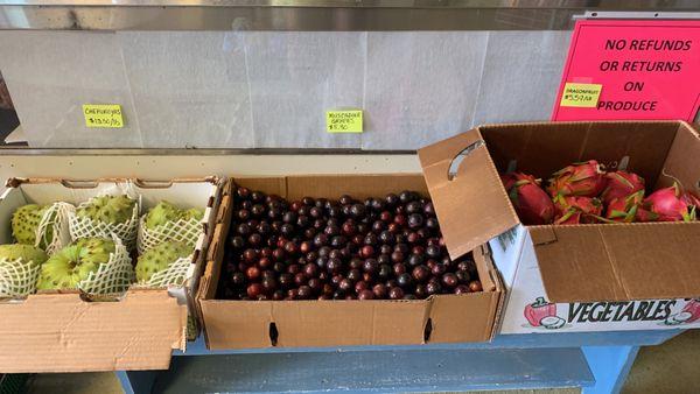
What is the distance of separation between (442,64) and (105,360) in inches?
39.9

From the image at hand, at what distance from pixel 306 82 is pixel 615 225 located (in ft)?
2.57

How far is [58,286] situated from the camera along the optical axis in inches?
47.3

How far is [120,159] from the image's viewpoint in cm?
145

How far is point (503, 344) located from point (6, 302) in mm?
1082

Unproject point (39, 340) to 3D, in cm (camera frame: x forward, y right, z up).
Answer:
(106, -63, -29)

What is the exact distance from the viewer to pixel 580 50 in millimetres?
1275

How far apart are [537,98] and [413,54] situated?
0.36m

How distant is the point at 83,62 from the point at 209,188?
441mm

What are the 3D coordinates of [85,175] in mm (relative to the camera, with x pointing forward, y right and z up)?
(1490, -757, 62)

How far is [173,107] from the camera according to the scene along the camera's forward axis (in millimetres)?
1360

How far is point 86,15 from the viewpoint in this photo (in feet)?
3.90

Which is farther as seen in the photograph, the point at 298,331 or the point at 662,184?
the point at 662,184

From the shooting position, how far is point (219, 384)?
1.50 m

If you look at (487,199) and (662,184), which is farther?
(662,184)

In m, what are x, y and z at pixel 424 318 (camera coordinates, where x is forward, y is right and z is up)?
(1.12, 0.16, -0.26)

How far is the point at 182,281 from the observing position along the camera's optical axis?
46.1 inches

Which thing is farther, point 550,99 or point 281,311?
point 550,99

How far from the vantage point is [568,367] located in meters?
1.54

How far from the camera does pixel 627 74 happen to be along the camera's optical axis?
1312 millimetres

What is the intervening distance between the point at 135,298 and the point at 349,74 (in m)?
0.72
